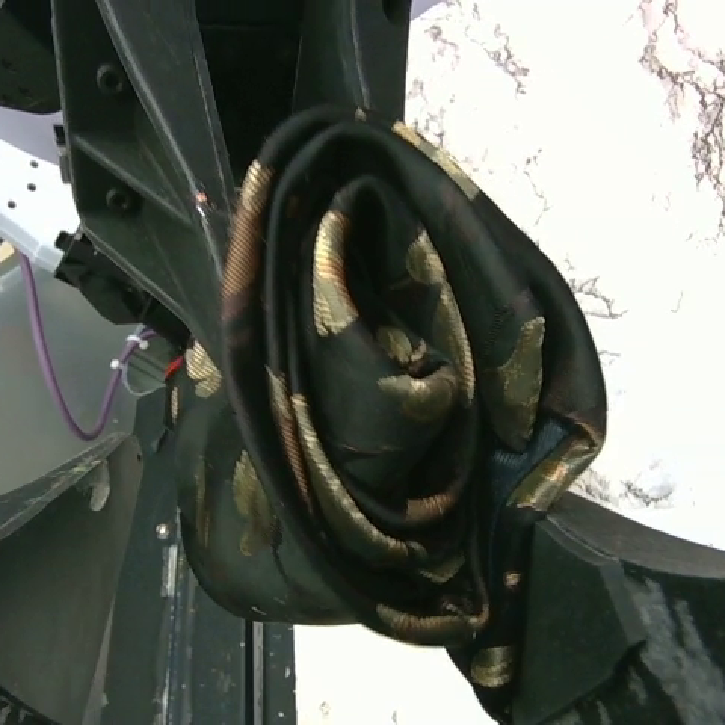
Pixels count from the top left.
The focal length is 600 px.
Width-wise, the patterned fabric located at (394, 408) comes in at 6.4 centimeters.
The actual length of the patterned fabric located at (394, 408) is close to 9.0 centimeters.
